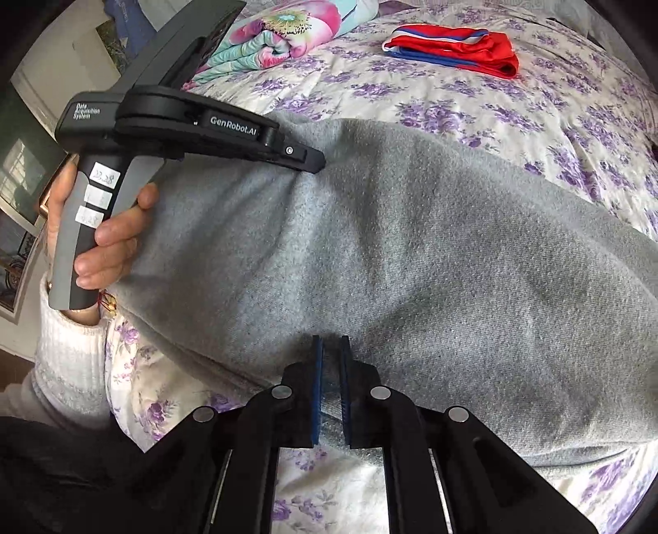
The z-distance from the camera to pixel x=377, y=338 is 12 cm.
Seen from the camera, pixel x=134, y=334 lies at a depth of 16 cm.
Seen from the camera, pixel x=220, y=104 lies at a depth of 8 cm.
